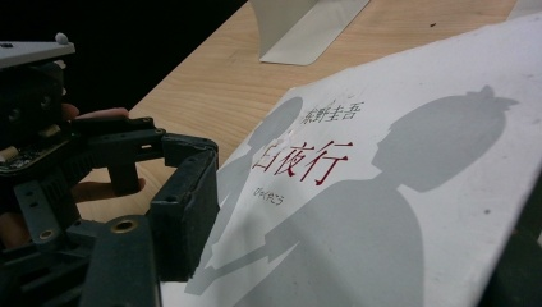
camera-to-spot at (x=156, y=169) distance (centimetres):
29.7
measured depth of the spot at (x=13, y=187) (centimetres):
14.0
the spot at (x=324, y=204) depth estimate (centimetres):
9.4
camera depth of the spot at (x=224, y=152) (centimetres):
25.6
lens-to-spot at (x=154, y=230) distance (centimetres):
7.5
the spot at (x=150, y=186) camera distance (centimetres):
28.2
depth at the spot at (x=290, y=35) (centimetres):
34.4
